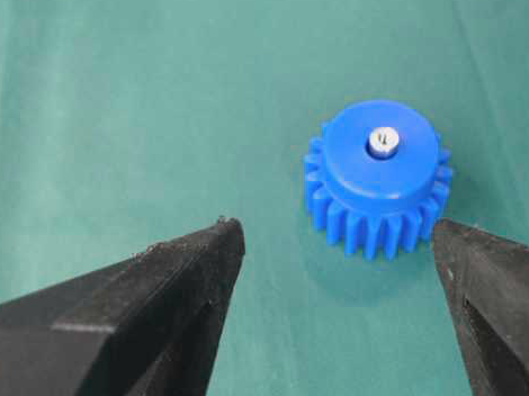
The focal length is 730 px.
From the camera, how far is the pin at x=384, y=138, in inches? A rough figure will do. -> 12 inches.
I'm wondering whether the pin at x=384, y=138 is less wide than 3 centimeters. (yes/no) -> Yes
